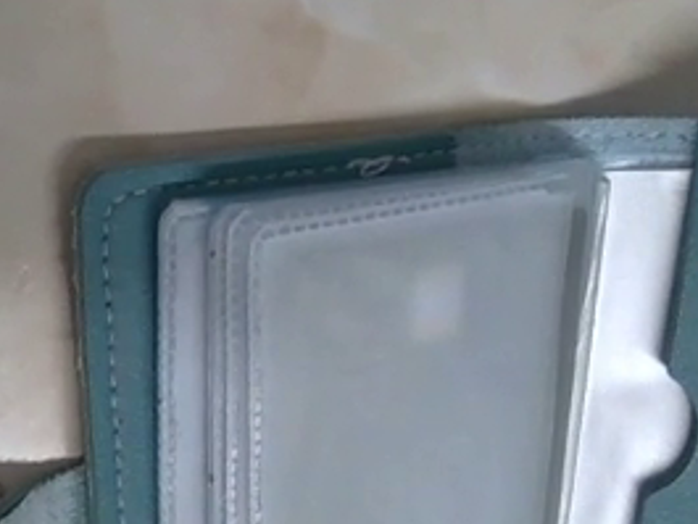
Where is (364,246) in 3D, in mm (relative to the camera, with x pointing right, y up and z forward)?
(2, 2, 138)

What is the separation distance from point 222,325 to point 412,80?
0.151ft

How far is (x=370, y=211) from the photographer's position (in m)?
0.136

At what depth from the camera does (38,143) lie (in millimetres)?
123

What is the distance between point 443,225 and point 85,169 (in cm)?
4.8

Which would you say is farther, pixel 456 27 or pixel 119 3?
pixel 456 27

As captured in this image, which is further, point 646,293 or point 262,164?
point 646,293

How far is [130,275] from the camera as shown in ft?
0.420

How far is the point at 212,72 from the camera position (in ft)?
0.439

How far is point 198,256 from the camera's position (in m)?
0.129

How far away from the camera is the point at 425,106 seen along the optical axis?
154mm

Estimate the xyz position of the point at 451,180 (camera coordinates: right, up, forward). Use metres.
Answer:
(0.013, 0.011, 0.145)

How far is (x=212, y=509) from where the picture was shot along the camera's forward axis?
0.139m

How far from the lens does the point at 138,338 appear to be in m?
0.131

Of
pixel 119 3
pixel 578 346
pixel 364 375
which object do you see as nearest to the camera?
pixel 119 3

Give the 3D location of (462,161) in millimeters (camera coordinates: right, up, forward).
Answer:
(16, 14, 156)

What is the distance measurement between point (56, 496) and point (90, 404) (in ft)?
0.049

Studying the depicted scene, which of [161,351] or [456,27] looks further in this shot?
[456,27]

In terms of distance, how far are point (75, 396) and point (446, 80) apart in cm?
7.0

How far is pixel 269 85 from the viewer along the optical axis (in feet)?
0.455

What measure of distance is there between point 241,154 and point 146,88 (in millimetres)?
15

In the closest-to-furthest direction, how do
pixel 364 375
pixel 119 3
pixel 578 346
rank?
pixel 119 3 → pixel 364 375 → pixel 578 346
